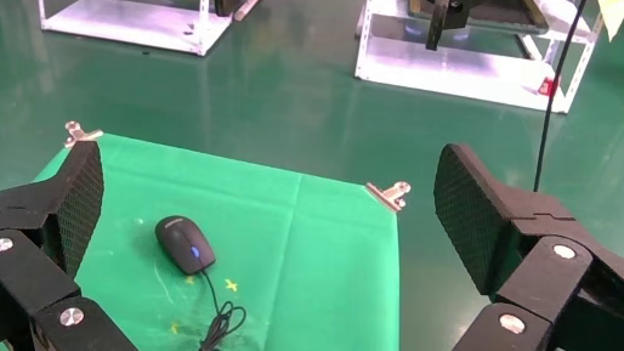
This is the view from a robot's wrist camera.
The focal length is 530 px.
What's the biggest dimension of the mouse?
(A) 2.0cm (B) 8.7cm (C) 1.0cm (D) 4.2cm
(B) 8.7cm
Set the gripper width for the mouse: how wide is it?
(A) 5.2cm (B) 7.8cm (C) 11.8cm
(A) 5.2cm
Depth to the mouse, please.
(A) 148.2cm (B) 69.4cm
(B) 69.4cm
